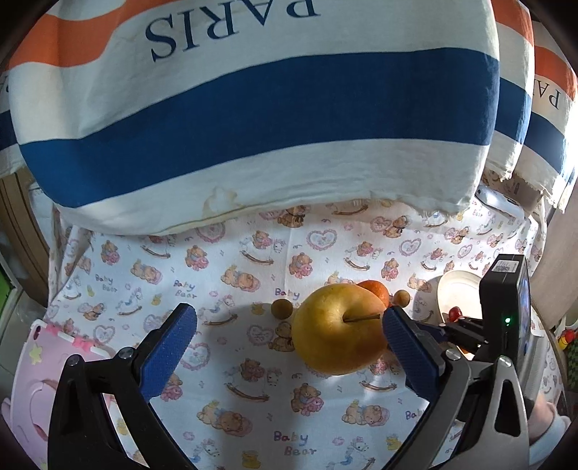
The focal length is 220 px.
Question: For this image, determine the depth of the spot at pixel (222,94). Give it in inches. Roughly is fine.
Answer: 5 inches.

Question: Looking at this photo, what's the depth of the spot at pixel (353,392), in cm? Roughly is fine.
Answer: 17 centimeters.

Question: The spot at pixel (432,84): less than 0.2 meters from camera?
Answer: Yes.

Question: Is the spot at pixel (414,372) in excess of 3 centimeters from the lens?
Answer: Yes.

